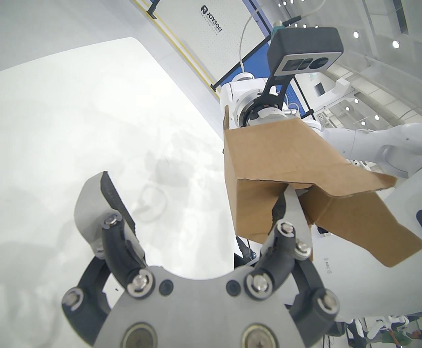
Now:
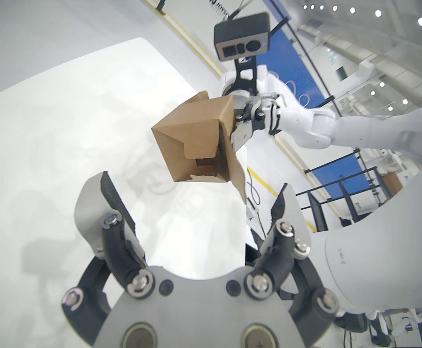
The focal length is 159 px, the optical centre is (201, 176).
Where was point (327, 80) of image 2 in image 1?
[307, 95]
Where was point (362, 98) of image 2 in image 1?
[337, 113]
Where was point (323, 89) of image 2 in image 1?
[304, 103]
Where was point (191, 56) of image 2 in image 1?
[180, 61]
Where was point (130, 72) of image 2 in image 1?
[120, 72]
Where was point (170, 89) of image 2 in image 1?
[161, 92]
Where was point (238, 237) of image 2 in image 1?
[227, 247]
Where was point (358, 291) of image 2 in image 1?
[344, 300]
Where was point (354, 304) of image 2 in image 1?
[340, 312]
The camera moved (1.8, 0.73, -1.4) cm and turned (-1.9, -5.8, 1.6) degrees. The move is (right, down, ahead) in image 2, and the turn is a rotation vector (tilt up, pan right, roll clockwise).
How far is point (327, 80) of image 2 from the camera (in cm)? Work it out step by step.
Match in image 1: (307, 95)
Lens distortion: too large to triangulate
Estimated depth ≈ 399.0 cm
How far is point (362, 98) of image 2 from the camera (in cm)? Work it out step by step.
Match in image 1: (337, 113)
Lens distortion: too large to triangulate
Estimated depth ≈ 382.7 cm
